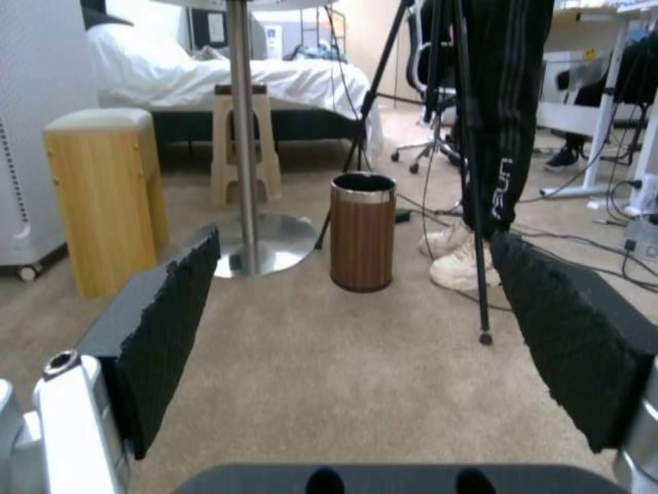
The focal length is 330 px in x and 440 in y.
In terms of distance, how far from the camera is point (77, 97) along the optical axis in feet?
4.384

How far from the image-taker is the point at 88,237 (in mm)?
1009

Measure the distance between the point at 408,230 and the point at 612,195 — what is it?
1415mm

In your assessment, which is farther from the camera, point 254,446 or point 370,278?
point 370,278

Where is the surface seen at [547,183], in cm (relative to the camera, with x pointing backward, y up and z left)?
(-218.7, 30.1, -145.4)

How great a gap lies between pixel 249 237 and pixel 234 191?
0.647m

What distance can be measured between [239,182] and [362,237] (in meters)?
0.558

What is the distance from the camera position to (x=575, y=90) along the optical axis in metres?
2.486

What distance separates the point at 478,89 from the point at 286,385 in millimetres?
841

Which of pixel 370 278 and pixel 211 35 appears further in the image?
pixel 211 35

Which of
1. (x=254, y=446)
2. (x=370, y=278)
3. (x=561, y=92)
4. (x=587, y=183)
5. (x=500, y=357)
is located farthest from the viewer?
(x=561, y=92)

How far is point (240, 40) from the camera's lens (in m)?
1.150

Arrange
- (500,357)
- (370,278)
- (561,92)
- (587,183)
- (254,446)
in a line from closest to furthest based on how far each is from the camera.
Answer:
(254,446) < (500,357) < (370,278) < (587,183) < (561,92)

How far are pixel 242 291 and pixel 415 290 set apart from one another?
58.2cm

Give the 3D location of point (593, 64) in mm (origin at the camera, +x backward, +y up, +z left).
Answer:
(-2391, 980, -1931)

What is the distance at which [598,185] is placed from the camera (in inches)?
82.13

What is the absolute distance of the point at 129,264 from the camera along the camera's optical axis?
1063 millimetres

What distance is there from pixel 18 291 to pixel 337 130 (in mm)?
1762

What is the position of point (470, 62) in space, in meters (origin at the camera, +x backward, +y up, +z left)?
(-0.998, 0.411, -0.429)

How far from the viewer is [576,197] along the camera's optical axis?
196.0cm

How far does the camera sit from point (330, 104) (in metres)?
2.180

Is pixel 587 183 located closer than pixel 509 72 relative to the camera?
No

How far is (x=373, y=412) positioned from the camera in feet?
2.402
